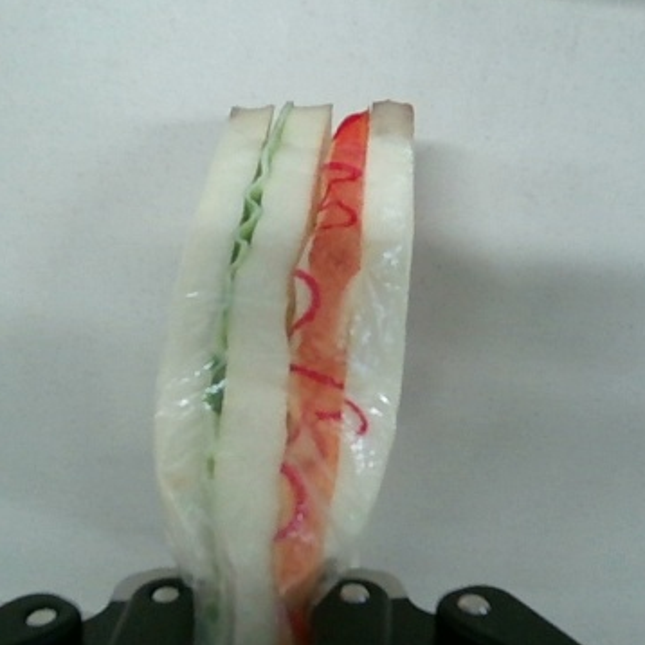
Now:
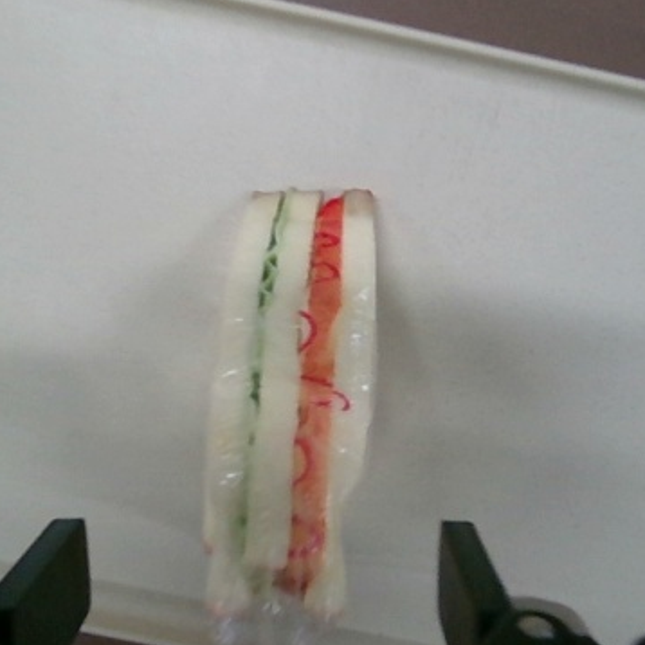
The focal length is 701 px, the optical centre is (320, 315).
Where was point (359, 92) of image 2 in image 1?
[404, 30]
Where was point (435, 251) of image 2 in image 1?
[508, 215]
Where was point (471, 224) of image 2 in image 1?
[550, 179]
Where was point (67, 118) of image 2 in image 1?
[60, 93]
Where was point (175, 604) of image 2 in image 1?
hidden
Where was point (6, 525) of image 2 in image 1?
[36, 565]
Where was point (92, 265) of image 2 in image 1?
[105, 265]
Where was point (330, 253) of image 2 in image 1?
moved
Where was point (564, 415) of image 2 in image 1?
out of view
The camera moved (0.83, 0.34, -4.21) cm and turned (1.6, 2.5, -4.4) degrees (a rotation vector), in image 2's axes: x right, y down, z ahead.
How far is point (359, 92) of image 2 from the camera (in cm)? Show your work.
Same point in image 1: (404, 30)
Lens distortion: small
With the camera's turn undone = (404, 30) rotated by (-1.6, -2.5, 4.4) degrees = (393, 60)
Parallax in x = 393 − 359 = 34 px
Pixels from centre = 393 − 320 = 73 px
Depth = (focal length × move right − pixels from centre × move ahead) ÷ parallax = (701 × 0.83 − 73 × (-4.21)) ÷ 34 = (581.83 − (-307.33)) ÷ 34 = 889.16 ÷ 34 = 26.2 cm
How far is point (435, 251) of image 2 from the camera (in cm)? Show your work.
Same point in image 1: (508, 215)
Lens distortion: small
With the camera's turn undone = (508, 215) rotated by (-1.6, -2.5, 4.4) degrees = (481, 249)
Parallax in x = 481 − 435 = 46 px
Pixels from centre = 481 − 320 = 161 px
Depth = (focal length × move right − pixels from centre × move ahead) ÷ parallax = (701 × 0.83 − 161 × (-4.21)) ÷ 46 = (581.83 − (-677.81)) ÷ 46 = 1259.64 ÷ 46 = 27.4 cm
